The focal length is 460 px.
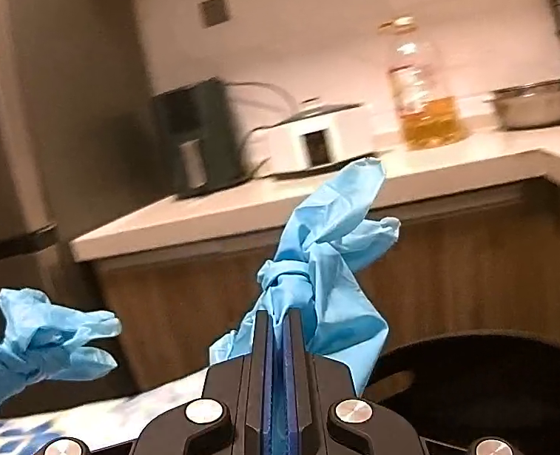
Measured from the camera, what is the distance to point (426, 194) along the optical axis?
747mm

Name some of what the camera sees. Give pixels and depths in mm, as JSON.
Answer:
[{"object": "counter", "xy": [467, 164], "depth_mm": 716}, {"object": "knotted blue glove", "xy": [327, 260], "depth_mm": 140}]

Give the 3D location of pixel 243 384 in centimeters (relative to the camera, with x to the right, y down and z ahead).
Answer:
(-0.8, 3.4, 9.3)

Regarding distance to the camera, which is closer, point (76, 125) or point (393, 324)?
point (393, 324)

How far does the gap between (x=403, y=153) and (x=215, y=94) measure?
53.0 centimetres

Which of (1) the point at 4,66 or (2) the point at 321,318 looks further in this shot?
(1) the point at 4,66

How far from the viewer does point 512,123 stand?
1009 millimetres

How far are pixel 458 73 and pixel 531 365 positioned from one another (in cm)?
107.5

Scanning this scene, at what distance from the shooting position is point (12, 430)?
0.463 meters

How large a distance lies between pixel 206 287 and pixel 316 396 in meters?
0.840

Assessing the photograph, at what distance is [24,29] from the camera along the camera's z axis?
83.1 centimetres

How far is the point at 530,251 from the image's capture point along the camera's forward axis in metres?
0.743

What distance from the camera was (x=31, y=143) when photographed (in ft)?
2.801

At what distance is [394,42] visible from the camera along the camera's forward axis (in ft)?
3.368

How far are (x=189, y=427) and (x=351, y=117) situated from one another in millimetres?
1014

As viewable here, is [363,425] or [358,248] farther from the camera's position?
[358,248]

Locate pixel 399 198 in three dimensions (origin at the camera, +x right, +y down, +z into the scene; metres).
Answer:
(0.206, -0.049, 0.761)

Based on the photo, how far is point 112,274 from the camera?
0.957 metres
